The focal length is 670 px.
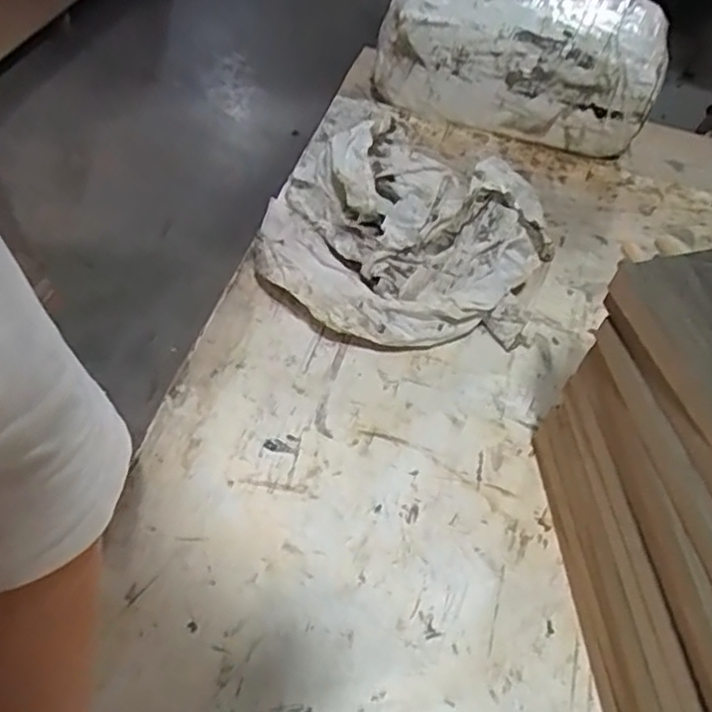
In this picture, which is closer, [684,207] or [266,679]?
[266,679]

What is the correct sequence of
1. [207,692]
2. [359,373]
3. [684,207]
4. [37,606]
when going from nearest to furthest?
1. [37,606]
2. [207,692]
3. [359,373]
4. [684,207]

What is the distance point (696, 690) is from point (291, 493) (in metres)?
0.238

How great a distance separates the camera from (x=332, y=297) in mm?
461

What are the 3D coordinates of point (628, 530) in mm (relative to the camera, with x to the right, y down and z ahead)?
(134, 86, 322)

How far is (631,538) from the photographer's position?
1.048 feet

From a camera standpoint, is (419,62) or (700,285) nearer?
(700,285)

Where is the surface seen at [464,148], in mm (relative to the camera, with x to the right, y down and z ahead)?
(105, -198, 655)

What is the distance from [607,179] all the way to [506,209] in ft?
0.633

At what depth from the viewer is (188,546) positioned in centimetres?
38.2

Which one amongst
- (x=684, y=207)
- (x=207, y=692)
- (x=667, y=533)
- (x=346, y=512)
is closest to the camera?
(x=667, y=533)

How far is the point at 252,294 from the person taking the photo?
513mm

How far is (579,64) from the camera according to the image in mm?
590

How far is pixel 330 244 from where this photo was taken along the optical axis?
49.0 cm

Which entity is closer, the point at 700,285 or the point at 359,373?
the point at 700,285

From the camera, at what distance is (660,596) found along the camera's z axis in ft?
0.971

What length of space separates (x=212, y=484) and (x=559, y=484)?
0.707ft

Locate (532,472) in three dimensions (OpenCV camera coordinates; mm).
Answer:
(116, 77, 436)

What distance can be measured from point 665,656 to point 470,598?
0.115m

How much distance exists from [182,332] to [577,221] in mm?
1289

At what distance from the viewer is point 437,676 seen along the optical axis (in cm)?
35.3

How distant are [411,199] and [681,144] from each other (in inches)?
13.51

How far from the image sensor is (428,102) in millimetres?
670
